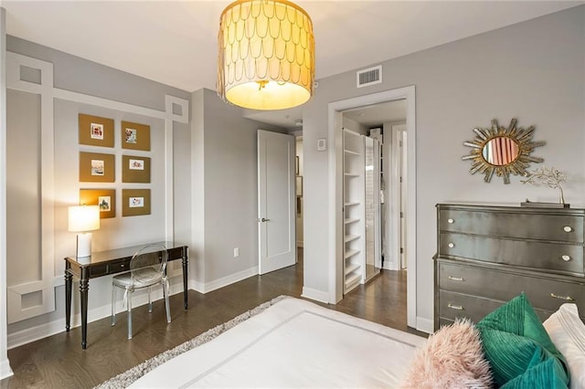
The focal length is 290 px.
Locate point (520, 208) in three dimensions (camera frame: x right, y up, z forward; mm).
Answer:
(1590, -99, 2029)

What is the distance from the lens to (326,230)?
347cm

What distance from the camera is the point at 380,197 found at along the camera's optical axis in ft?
16.1

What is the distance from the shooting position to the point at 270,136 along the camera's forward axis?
472 centimetres

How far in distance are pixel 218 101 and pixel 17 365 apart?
10.9 feet

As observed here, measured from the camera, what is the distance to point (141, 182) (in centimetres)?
340

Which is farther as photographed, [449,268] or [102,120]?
[102,120]

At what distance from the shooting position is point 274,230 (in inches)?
189

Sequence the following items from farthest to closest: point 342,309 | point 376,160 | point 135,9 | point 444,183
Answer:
point 376,160
point 342,309
point 444,183
point 135,9

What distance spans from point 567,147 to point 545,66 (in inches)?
25.7

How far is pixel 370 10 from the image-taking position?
2.16 metres

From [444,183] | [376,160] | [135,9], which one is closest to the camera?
[135,9]

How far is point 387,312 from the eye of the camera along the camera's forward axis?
126 inches

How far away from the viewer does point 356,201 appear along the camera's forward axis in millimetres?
4305

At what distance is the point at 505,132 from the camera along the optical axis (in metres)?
2.37

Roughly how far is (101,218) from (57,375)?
4.77ft

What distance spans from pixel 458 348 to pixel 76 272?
9.88 ft

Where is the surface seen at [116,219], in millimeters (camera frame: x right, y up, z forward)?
(-1937, -277, 3203)

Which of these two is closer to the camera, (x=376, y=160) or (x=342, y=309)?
(x=342, y=309)

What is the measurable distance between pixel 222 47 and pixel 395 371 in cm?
172

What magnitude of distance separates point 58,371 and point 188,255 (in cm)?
182

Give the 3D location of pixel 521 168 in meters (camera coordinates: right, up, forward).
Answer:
(1.81, 0.21, 2.30)

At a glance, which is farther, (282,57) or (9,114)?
(9,114)
